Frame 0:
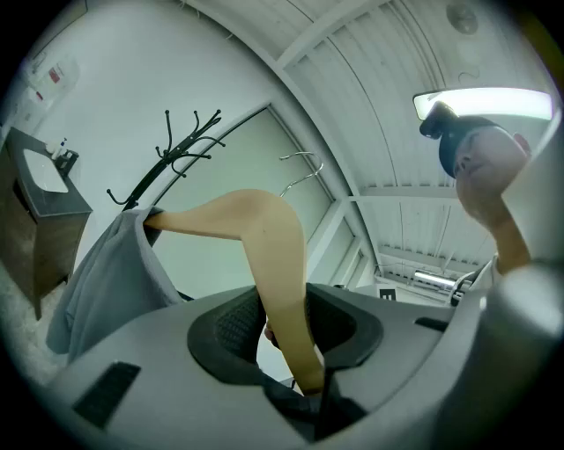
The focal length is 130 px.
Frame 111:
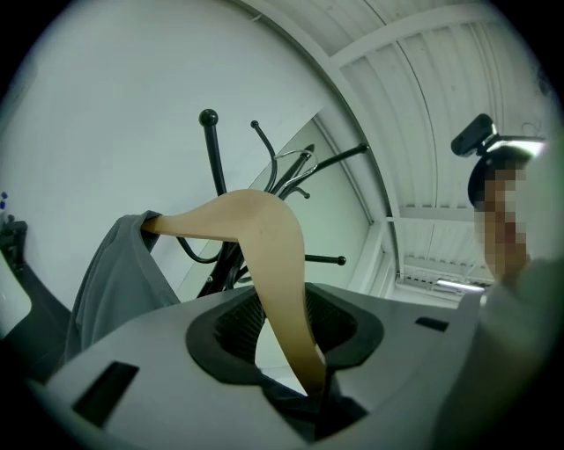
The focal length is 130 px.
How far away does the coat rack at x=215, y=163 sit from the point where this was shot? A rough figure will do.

14 centimeters

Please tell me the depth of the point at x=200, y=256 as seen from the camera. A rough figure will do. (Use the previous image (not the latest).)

102 centimeters

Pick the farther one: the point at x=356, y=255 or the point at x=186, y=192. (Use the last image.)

The point at x=356, y=255

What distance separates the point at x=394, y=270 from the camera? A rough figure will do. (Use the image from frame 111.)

246 centimeters

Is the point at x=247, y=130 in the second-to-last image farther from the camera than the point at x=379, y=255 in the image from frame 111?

No

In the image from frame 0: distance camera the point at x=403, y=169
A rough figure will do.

115 centimeters

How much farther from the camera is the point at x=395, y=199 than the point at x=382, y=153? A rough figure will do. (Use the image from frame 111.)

29 centimeters

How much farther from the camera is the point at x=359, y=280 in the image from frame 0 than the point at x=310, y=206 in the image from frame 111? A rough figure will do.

157 centimeters

